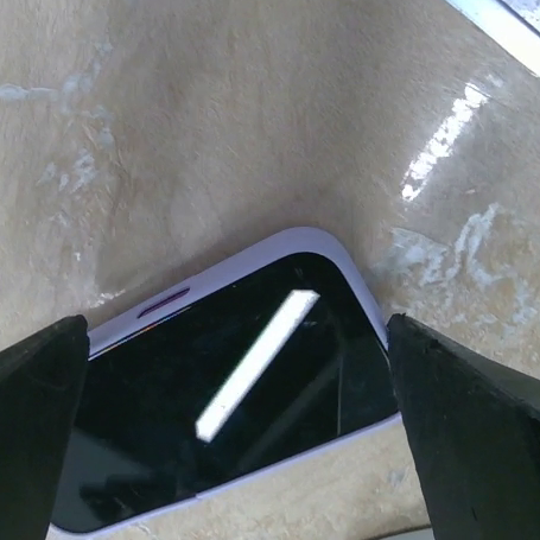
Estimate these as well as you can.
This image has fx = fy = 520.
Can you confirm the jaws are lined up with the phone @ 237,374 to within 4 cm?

yep

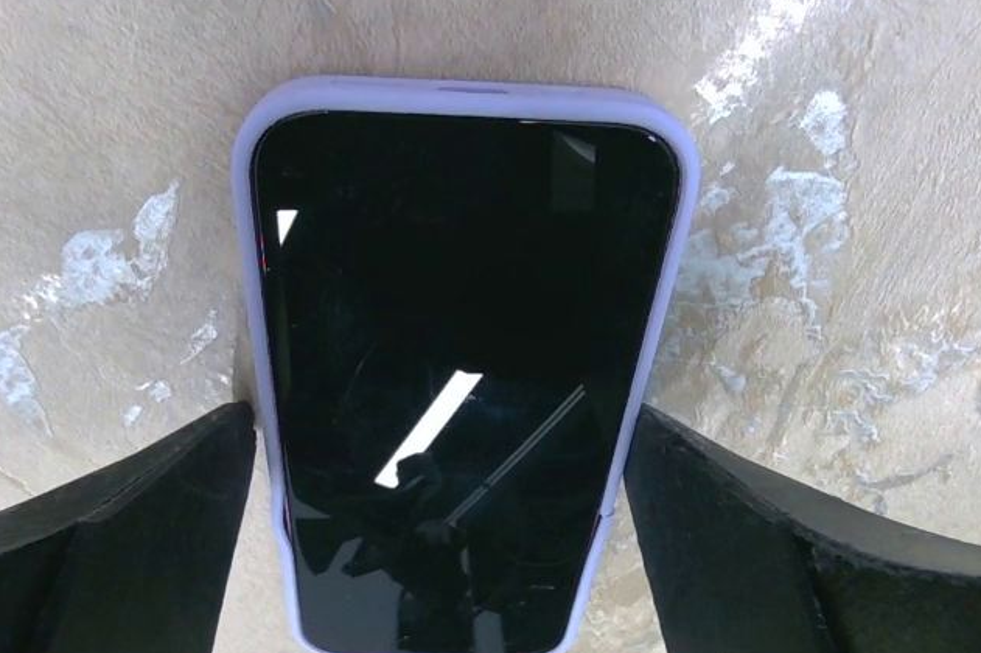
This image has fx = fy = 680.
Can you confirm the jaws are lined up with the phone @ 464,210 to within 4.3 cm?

nope

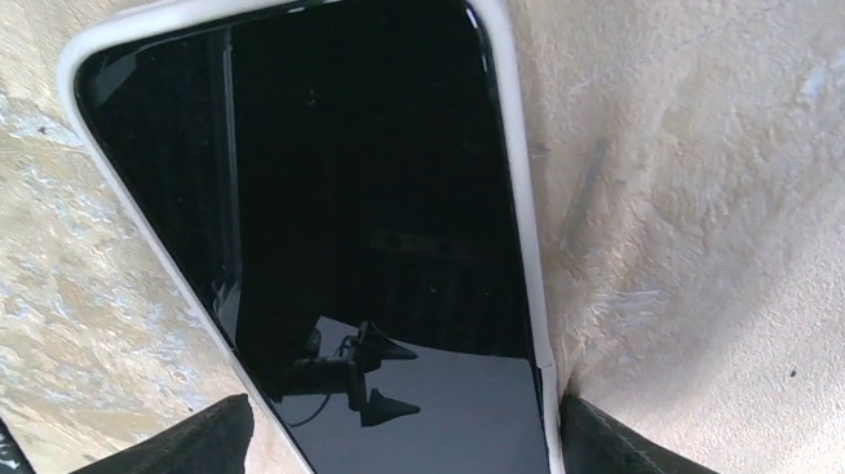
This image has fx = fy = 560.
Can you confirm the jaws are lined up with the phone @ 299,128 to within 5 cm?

nope

